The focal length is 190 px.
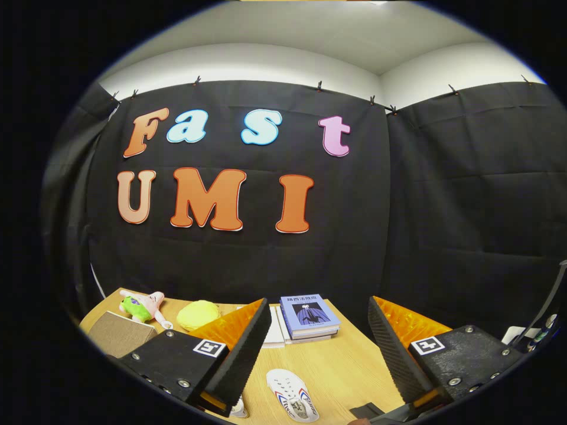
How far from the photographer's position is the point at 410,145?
89.0 centimetres

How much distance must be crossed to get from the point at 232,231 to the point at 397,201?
913 millimetres

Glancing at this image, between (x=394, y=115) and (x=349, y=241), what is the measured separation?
101.4 centimetres

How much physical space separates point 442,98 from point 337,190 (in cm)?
92.6

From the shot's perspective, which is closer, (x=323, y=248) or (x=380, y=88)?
(x=323, y=248)

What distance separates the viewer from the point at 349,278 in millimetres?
976

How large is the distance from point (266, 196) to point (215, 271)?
1.645 feet

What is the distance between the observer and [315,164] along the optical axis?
986mm

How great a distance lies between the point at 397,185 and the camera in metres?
0.974

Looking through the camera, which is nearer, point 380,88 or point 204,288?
point 204,288

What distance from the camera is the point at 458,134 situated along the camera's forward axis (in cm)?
58.4

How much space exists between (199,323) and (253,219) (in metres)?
0.590

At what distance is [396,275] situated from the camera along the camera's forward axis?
899mm

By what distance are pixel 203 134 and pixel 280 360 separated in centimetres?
118.2

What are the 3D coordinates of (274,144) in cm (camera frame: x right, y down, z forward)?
(-5.7, -40.7, 96.1)

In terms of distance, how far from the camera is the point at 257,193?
0.943m

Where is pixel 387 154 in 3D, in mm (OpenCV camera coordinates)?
(630, -427, 1043)

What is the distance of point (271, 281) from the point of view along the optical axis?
3.060 ft

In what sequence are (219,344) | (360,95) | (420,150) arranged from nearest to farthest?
1. (219,344)
2. (420,150)
3. (360,95)

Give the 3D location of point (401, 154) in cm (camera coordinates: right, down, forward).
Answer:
(67.9, -41.2, 95.2)

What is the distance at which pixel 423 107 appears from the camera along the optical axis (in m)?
0.763

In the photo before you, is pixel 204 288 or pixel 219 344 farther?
pixel 204 288

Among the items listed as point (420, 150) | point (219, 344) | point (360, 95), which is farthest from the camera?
point (360, 95)
